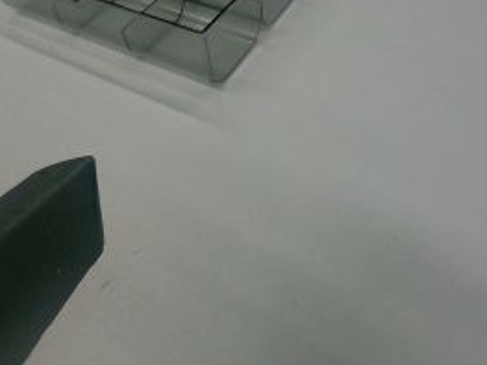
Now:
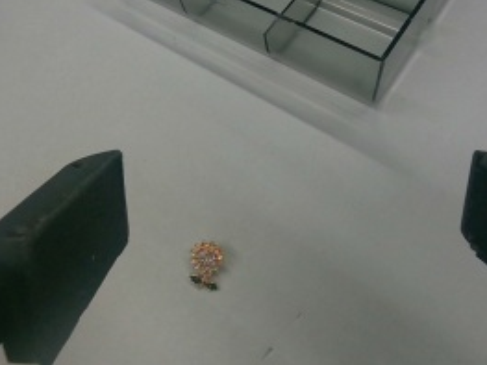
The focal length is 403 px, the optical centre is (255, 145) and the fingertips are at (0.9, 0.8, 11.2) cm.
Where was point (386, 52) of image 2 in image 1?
[206, 27]
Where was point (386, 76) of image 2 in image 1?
[221, 59]
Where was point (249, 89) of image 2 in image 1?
[116, 83]
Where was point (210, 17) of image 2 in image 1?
[86, 29]
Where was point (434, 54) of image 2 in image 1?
[271, 48]
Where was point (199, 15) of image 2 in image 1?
[75, 28]
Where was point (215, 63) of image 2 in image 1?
[89, 66]
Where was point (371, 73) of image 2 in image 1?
[203, 52]
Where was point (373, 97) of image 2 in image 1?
[212, 77]
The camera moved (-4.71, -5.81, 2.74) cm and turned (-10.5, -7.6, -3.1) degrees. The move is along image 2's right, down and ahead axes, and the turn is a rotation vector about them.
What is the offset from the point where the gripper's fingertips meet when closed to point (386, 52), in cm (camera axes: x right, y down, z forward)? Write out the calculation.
Match in image 1: (206, 27)
Lens distortion: small
With the camera's turn undone = (206, 27) rotated by (10.5, 7.6, 3.1) degrees = (267, -59)
Disparity in x = 267 - 386 = -119 px
Pixels from centre = 267 - 255 = 12 px
Depth = (focal length * move right - pixels from centre * move ahead) / disparity = (403 * (-4.71) - 12 * 2.74) / (-119) = (-1898.13 - 32.88) / (-119) = -1931.01 / (-119) = 16.2 cm
Right of the camera = (x - centre x) * depth / focal length = (386 - 255) * 16.2 / 403 = 5.3 cm
Down from the camera = (y - centre y) * depth / focal length = (52 - 145) * 16.2 / 403 = -3.7 cm
Offset = (right, down, depth) - fingertips = (5.3, -3.7, 16.2) - (0.9, 0.8, 11.2) = (4.4, -4.5, 5.0) cm
Between the fingers? no
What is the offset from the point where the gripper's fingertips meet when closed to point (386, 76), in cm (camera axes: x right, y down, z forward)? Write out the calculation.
Match in image 1: (221, 59)
Lens distortion: small
With the camera's turn undone = (221, 59) rotated by (10.5, 7.6, 3.1) degrees = (281, -23)
Disparity in x = 281 - 386 = -105 px
Pixels from centre = 281 - 255 = 26 px
Depth = (focal length * move right - pixels from centre * move ahead) / disparity = (403 * (-4.71) - 26 * 2.74) / (-105) = (-1898.13 - 71.24) / (-105) = -1969.37 / (-105) = 18.8 cm
Right of the camera = (x - centre x) * depth / focal length = (386 - 255) * 18.8 / 403 = 6.1 cm
Down from the camera = (y - centre y) * depth / focal length = (76 - 145) * 18.8 / 403 = -3.2 cm
Offset = (right, down, depth) - fingertips = (6.1, -3.2, 18.8) - (0.9, 0.8, 11.2) = (5.2, -4.0, 7.6) cm
Between the fingers? no
